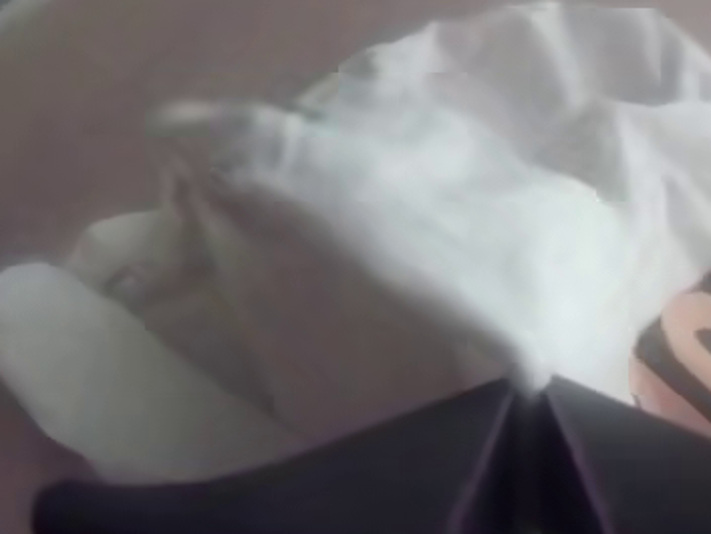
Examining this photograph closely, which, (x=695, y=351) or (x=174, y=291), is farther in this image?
(x=174, y=291)

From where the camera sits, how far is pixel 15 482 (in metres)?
0.35

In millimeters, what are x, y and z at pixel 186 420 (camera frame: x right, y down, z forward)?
(-84, 73, 324)

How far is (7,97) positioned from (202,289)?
0.985 feet

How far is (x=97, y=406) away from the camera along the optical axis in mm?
322

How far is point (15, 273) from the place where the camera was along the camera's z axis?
35.7cm

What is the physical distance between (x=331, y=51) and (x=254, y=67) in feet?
0.17

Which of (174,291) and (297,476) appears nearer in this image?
(297,476)

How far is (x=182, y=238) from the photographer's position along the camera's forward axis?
380 mm

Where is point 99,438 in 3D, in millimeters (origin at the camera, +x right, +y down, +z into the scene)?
(-128, 83, 317)

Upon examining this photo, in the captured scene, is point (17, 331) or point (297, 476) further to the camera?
point (17, 331)

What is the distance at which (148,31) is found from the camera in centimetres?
49.4

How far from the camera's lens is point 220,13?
48.0 centimetres

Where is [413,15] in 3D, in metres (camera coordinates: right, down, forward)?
(0.033, -0.160, 0.423)

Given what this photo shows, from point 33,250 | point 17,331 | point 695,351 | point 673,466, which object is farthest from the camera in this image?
point 33,250

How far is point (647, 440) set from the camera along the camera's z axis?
0.206ft

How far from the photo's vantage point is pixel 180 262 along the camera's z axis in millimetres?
376

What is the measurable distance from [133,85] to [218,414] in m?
0.26

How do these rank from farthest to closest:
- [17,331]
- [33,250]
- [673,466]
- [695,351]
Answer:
1. [33,250]
2. [17,331]
3. [695,351]
4. [673,466]

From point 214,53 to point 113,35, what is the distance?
11.4 cm

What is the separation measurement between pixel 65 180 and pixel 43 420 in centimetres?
18.6

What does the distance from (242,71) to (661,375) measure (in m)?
0.32

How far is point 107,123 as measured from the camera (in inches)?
18.00
